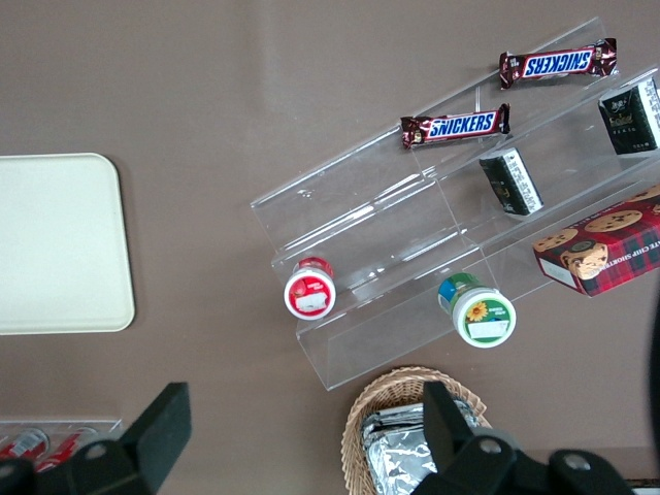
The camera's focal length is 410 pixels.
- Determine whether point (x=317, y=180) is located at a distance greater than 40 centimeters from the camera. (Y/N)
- Y
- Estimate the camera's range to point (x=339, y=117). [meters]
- It's about 0.548 meters away.
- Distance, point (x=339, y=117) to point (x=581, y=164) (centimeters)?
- Best guess: 33.1 centimeters.
